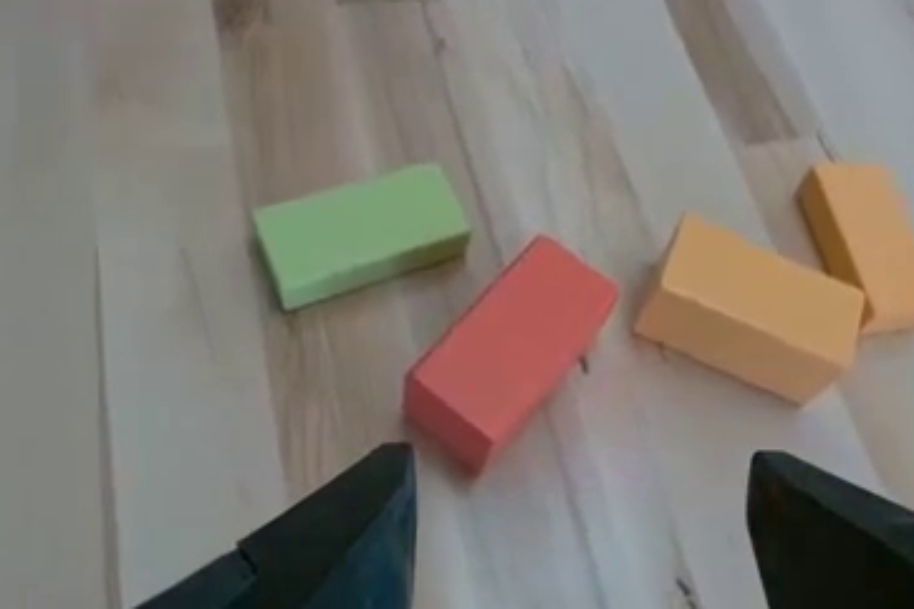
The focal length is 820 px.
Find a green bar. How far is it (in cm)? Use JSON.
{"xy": [357, 233], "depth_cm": 24.6}
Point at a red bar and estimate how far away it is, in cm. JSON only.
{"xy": [513, 347], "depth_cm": 22.1}
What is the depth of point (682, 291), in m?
0.238
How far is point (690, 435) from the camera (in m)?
0.250
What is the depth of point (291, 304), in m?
0.242
